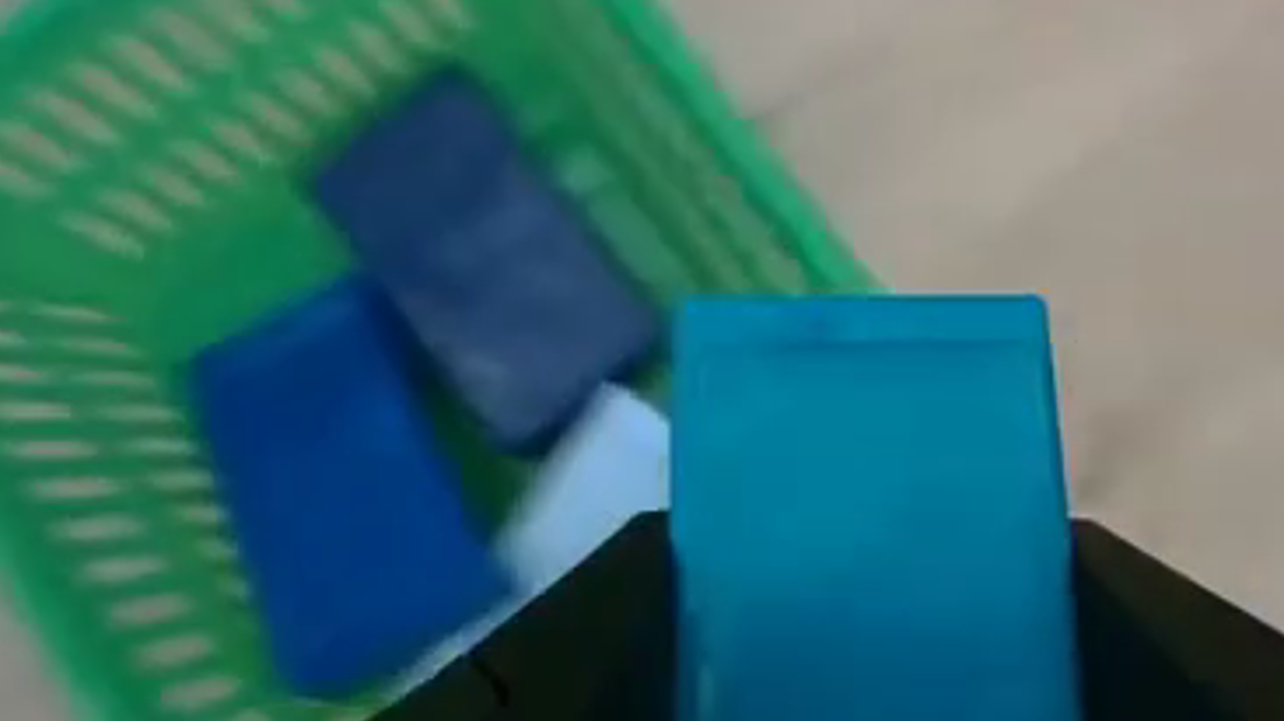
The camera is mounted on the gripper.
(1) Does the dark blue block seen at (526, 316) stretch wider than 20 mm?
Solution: yep
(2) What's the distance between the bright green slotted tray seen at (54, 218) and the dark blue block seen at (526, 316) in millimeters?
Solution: I'd say 76 mm.
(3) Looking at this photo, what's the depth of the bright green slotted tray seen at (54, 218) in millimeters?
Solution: 179 mm or so.
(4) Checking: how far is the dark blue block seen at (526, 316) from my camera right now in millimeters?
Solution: Depth: 188 mm.
